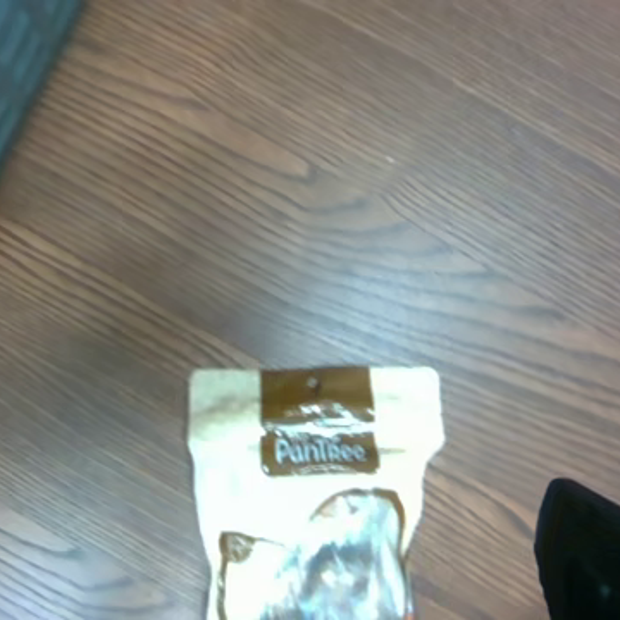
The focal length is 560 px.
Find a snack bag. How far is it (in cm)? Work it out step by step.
Pixel: (314, 440)
Edges: (195, 493), (421, 493)
Size in pixels = 421 − 195 = 226 px
Actual size ≈ 14.6 cm
Distance = focal length × actual size / size in pixels = 560 × 14.6 / 226 = 36.2 cm
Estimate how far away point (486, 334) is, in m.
0.359
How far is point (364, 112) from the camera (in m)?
0.352
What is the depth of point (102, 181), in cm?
35.1
